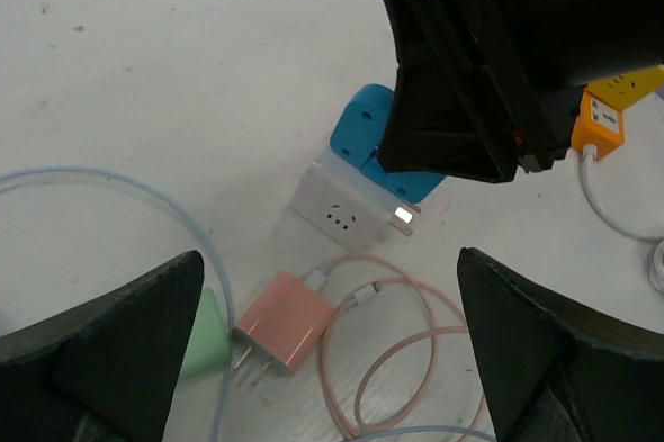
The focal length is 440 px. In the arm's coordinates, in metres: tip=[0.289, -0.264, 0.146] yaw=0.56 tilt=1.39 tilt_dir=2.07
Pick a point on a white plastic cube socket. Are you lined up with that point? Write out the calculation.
White plastic cube socket: at (338, 199)
Where the gripper would land if lowered vertically: (275, 328)
Error right in the image ~ 0.028 m
Error up in the image ~ 0.073 m
Image right, in the arm's axes = (cos(yaw), sin(yaw)) = (cos(0.56), sin(0.56)) = (0.847, 0.531)
Image up, in the arm's axes = (-sin(yaw), cos(yaw)) = (-0.531, 0.847)
Move = error right * image right + error up * image up = 0.028 * (0.847, 0.531) + 0.073 * (-0.531, 0.847) = (-0.015, 0.077) m
New position = tip + move = (0.289, -0.264) + (-0.015, 0.077) = (0.274, -0.187) m
Distance to move = sqrt((-0.015)**2 + 0.077**2) = 0.078 m
Lined up (within 0.02 m)? 0.078 >= 0.02, so no
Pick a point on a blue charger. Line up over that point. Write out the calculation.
Blue charger: at (357, 134)
Where the gripper would land if lowered vertically: (275, 328)
Error right in the image ~ 0.025 m
Error up in the image ~ 0.091 m
Image right, in the arm's axes = (cos(yaw), sin(yaw)) = (cos(0.56), sin(0.56)) = (0.847, 0.531)
Image up, in the arm's axes = (-sin(yaw), cos(yaw)) = (-0.531, 0.847)
Move = error right * image right + error up * image up = 0.025 * (0.847, 0.531) + 0.091 * (-0.531, 0.847) = (-0.027, 0.090) m
New position = tip + move = (0.289, -0.264) + (-0.027, 0.090) = (0.262, -0.174) m
Distance to move = sqrt((-0.027)**2 + 0.090**2) = 0.094 m
Lined up already (within 0.02 m)? 0.094 >= 0.02, so no
